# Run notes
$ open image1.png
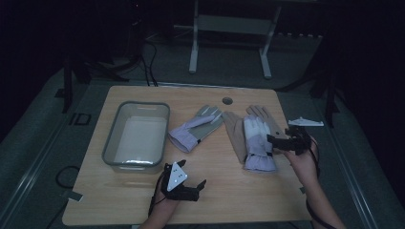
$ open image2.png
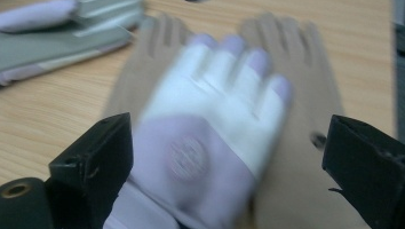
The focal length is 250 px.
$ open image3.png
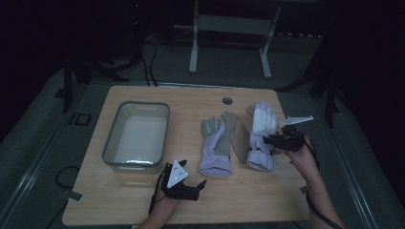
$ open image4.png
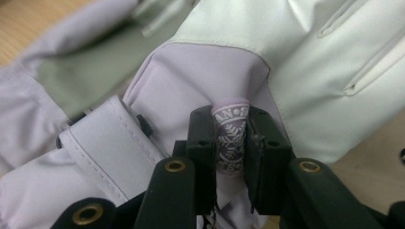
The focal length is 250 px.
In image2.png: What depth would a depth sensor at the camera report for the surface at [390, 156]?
The camera is separated from the surface at [390, 156] by 6.5 cm.

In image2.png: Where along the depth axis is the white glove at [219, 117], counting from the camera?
The white glove at [219, 117] appears at a camera distance of 19.2 cm.

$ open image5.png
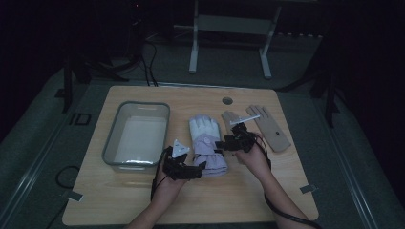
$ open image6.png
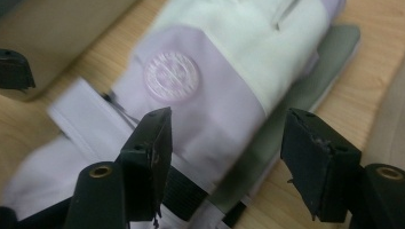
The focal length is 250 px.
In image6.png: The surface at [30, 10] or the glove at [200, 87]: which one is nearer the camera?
Out of the surface at [30, 10] and the glove at [200, 87], closest to the camera is the glove at [200, 87].

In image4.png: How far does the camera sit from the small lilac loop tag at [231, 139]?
The camera is separated from the small lilac loop tag at [231, 139] by 9.6 cm.

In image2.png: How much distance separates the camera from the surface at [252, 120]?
The camera sees the surface at [252, 120] at a depth of 19.9 cm.

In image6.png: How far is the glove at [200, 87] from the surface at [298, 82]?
The real-world distance between the glove at [200, 87] and the surface at [298, 82] is approximately 8.1 cm.

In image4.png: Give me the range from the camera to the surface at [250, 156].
The photo places the surface at [250, 156] at a depth of 8.8 cm.

